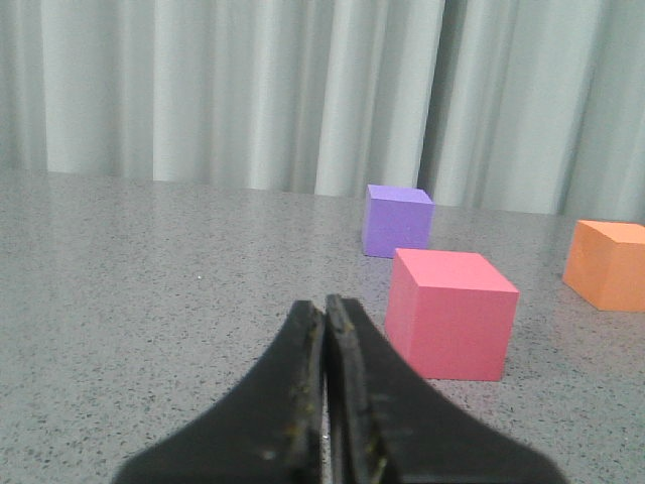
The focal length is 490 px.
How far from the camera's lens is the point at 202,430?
0.212ft

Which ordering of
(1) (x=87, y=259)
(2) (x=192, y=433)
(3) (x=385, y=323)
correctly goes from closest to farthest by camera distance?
(2) (x=192, y=433), (3) (x=385, y=323), (1) (x=87, y=259)

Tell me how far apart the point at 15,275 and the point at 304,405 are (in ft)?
1.257

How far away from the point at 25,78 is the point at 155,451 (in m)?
0.757

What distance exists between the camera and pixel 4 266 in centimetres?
39.2

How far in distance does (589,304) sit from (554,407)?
17.9 cm

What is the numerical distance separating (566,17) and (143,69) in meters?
0.573

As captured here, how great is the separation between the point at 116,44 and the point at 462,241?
1.737 feet

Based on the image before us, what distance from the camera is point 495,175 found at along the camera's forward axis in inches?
29.52

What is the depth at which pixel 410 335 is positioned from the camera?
0.292m

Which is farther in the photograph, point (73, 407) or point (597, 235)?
point (597, 235)

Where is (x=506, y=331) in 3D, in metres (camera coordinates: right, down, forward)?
(0.108, 0.066, 0.293)

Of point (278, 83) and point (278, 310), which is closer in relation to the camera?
point (278, 310)

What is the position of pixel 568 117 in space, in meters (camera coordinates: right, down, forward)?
(0.339, -0.141, 0.688)

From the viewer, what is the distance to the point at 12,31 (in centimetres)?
66.1

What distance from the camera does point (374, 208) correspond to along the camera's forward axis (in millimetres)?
475

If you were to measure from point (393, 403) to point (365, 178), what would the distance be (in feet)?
2.227

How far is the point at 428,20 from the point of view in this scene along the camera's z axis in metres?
0.654

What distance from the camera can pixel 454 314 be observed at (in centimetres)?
28.7

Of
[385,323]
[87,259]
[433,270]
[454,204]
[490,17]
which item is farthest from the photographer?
[454,204]

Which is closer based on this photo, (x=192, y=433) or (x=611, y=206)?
(x=192, y=433)

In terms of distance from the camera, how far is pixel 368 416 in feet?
0.232

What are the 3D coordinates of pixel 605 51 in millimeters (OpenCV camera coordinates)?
(399, -237, 705)
